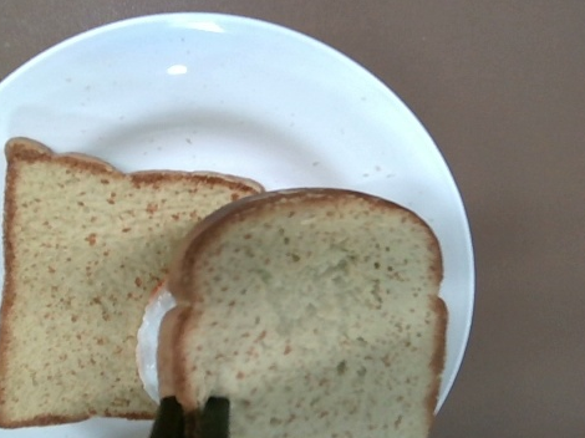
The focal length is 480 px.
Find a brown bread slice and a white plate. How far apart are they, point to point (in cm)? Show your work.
Brown bread slice: pixel (76, 288), depth ~ 19.0 cm
White plate: pixel (201, 77), depth ~ 18.2 cm
Offset across the image ~ 9.4 cm
Depth offset = 19.0 - 18.2 = 0.8 cm
Total distance = sqrt(offset across the image**2 + depth offset**2) = sqrt(9.4**2 + 0.8**2) = 9.4 cm
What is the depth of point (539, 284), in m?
0.233
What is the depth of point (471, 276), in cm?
19.4
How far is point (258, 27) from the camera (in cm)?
17.1
